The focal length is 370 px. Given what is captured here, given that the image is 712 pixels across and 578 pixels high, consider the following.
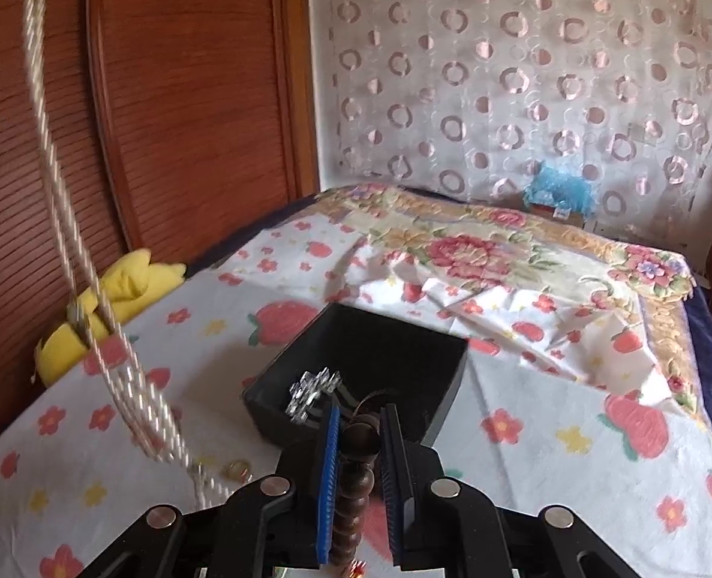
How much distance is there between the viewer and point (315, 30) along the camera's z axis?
6.209 feet

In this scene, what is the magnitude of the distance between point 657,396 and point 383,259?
758 millimetres

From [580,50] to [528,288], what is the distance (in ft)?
4.702

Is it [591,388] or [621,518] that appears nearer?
[621,518]

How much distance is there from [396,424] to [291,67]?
143.3 centimetres

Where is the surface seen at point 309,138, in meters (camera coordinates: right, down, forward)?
(-0.292, -0.948, 2.179)

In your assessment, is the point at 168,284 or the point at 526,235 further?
the point at 526,235

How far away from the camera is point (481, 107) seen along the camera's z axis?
1742mm

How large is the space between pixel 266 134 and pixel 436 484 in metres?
1.338

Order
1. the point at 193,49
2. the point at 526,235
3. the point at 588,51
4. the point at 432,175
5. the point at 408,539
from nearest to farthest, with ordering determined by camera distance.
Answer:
the point at 408,539 < the point at 193,49 < the point at 526,235 < the point at 588,51 < the point at 432,175

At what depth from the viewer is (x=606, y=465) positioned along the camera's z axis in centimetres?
22.1

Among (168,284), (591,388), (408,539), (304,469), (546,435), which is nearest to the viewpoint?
(408,539)

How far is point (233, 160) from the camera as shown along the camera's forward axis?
1117mm

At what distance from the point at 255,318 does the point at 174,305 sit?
0.435 feet

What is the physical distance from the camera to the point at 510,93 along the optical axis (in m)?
1.627

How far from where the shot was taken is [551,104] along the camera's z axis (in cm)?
154.8

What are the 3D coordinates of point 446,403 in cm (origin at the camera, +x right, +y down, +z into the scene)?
(6.7, 8.4, 25.9)

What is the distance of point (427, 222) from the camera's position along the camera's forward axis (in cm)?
129.2

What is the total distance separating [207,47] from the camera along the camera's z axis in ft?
2.846

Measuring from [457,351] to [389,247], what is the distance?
85.2cm

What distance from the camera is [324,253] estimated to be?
1059 mm

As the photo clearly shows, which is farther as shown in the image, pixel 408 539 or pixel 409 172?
pixel 409 172

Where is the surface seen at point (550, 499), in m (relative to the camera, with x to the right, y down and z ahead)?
(0.143, 0.149, 0.209)
